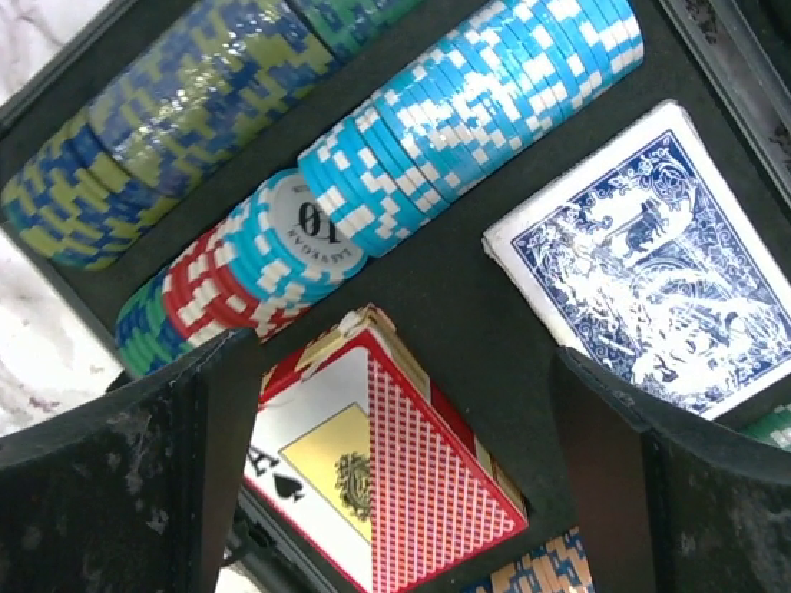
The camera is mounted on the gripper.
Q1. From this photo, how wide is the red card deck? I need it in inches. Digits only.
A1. 3.6

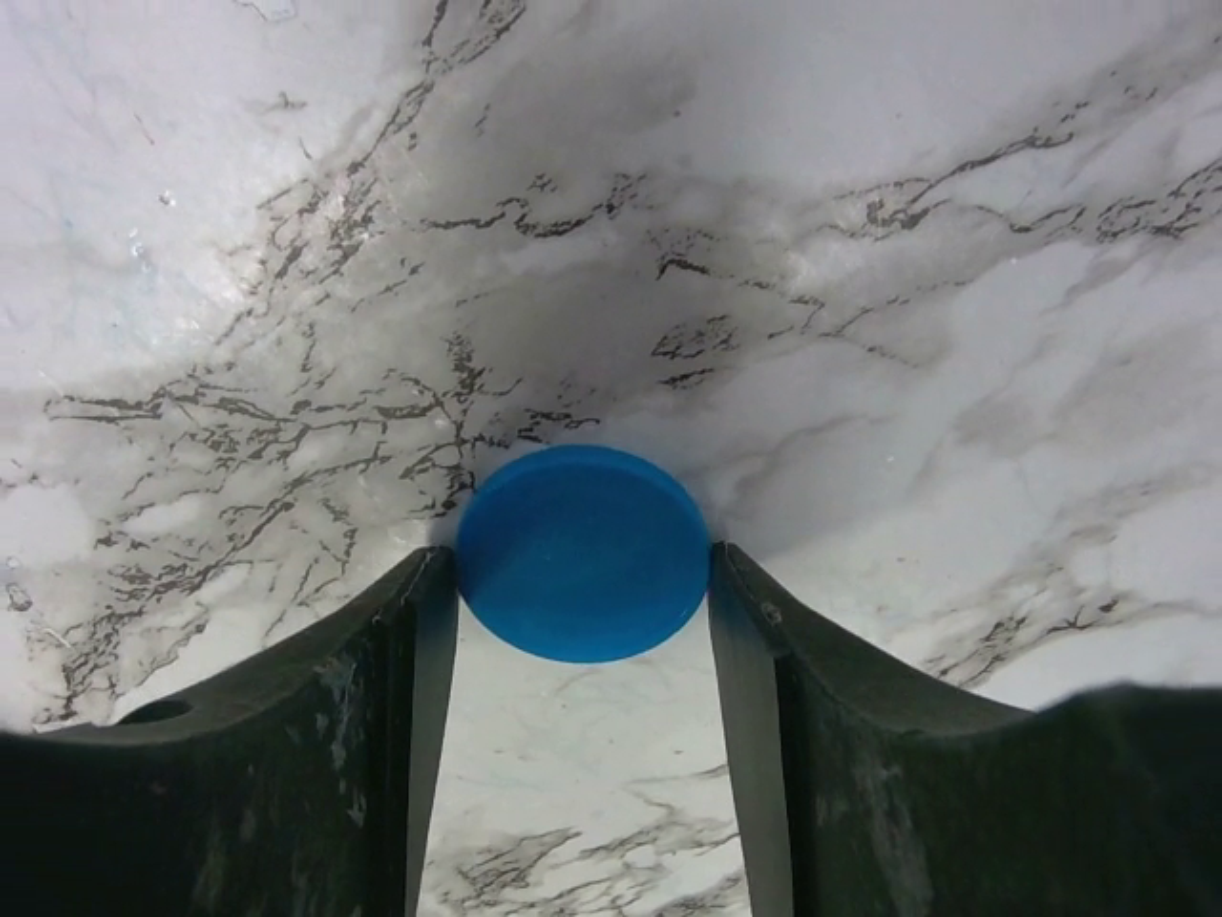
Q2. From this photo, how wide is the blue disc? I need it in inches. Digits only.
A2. 1.9

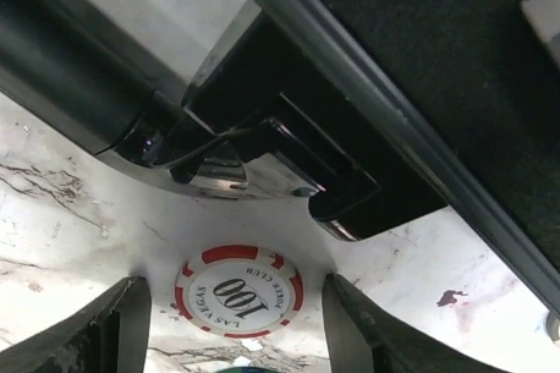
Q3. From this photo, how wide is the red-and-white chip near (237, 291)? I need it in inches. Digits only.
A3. 1.6

